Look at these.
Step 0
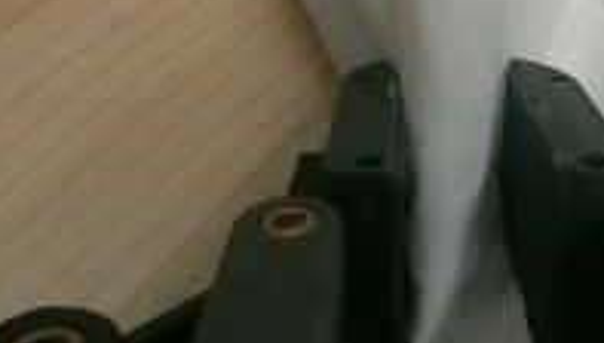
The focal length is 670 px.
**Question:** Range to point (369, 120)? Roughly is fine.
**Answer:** About 0.09 metres.

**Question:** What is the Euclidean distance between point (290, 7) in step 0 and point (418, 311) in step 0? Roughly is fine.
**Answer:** About 0.07 metres.

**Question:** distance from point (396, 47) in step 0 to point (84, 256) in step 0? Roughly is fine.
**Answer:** About 0.06 metres.

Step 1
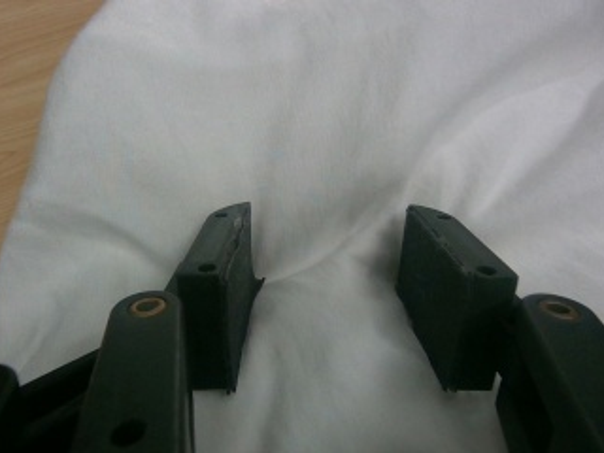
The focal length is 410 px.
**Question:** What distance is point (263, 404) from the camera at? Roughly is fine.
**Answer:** About 0.10 metres.

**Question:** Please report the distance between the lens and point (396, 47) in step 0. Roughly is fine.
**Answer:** About 0.10 metres.

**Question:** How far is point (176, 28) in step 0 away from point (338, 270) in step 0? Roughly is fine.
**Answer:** About 0.08 metres.

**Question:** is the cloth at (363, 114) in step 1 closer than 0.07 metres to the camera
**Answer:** No.

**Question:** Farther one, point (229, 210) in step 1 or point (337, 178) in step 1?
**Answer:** Point (337, 178) in step 1.

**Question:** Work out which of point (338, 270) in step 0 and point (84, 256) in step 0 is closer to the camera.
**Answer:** Point (338, 270) in step 0.

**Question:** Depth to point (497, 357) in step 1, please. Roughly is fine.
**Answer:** About 0.08 metres.

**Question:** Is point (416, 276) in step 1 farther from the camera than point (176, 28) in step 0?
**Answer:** No.

